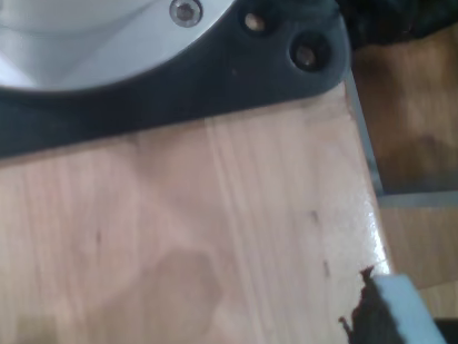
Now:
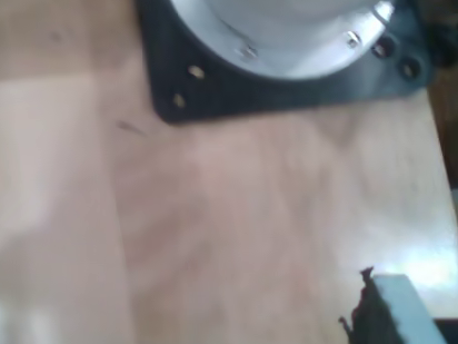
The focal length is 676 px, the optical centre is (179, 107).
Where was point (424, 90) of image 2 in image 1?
[339, 89]
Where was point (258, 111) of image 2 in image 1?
[16, 152]
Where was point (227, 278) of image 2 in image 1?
out of view
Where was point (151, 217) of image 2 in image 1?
out of view
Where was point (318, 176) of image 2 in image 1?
[141, 262]
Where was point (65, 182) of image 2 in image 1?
out of view
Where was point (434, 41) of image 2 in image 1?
[351, 0]
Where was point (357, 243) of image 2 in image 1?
out of view
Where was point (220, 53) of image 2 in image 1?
out of view
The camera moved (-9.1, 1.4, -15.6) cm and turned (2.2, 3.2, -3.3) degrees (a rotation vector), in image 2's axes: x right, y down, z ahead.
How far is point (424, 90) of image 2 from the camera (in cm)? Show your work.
Same point in image 1: (339, 89)
Lens distortion: small
With the camera's turn undone = (339, 89) rotated by (-2.2, -3.2, 3.3) degrees = (300, 123)
Parallax in x = 300 - 424 = -124 px
Pixels from centre = 300 - 179 = 121 px
Depth = (focal length * move right - pixels from centre * move ahead) / parallax = (676 * (-9.1) - 121 * (-15.6)) / (-124) = (-6151.6 - (-1887.6)) / (-124) = -4264 / (-124) = 34.4 cm
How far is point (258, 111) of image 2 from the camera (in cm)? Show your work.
Same point in image 1: (16, 152)
Lens distortion: small
With the camera's turn undone = (16, 152) rotated by (-2.2, -3.2, 3.3) degrees = (-28, 168)
Parallax in x = -28 - 258 = -286 px
Pixels from centre = -28 - 179 = -207 px
Depth = (focal length * move right - pixels from centre * move ahead) / parallax = (676 * (-9.1) - (-207) * (-15.6)) / (-286) = (-6151.6 - 3229.2) / (-286) = -9380.8 / (-286) = 32.8 cm
